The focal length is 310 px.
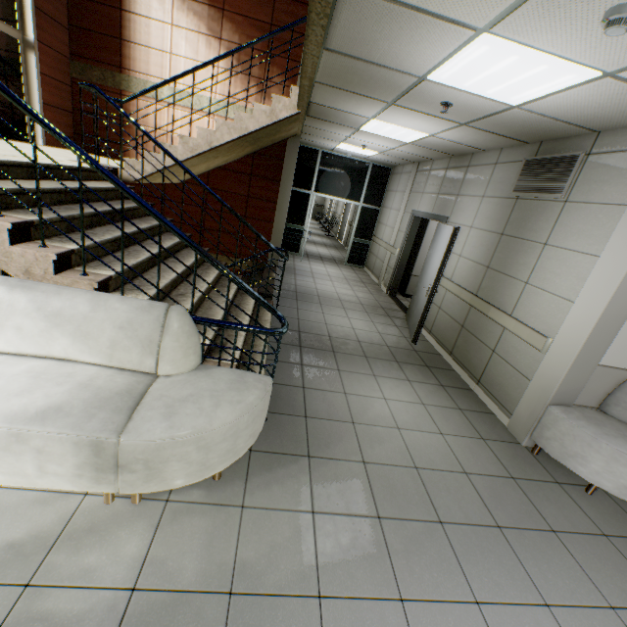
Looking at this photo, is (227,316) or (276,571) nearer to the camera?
(276,571)

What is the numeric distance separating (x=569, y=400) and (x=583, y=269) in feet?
4.48

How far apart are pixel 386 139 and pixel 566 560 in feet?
21.0

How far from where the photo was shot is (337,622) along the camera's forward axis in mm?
1695

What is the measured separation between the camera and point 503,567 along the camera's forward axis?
85.6 inches

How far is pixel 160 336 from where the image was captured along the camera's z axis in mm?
2258

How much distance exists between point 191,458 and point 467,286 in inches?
183

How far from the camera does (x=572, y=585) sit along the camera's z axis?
2166mm

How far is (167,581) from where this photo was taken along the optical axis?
1699mm

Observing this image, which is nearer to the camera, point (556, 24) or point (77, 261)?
point (556, 24)

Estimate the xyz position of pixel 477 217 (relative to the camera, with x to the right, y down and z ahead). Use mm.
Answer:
(2660, -1548, 5082)

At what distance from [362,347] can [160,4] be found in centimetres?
803

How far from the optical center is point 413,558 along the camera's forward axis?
2.10 metres

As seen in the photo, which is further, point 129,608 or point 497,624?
point 497,624

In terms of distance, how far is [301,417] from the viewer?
10.3ft

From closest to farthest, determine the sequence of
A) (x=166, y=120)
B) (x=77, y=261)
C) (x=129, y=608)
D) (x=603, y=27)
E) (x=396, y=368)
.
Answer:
(x=129, y=608) → (x=603, y=27) → (x=77, y=261) → (x=396, y=368) → (x=166, y=120)

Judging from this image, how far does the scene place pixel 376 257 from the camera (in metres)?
9.77

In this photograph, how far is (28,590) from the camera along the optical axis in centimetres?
155

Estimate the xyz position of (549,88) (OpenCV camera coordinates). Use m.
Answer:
(1.96, -1.87, 2.61)

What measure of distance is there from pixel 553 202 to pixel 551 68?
1.84 metres

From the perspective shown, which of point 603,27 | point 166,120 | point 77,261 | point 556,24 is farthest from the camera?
point 166,120

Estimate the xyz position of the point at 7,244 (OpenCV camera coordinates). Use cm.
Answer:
(-230, -52, 235)

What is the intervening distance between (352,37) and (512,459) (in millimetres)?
4203
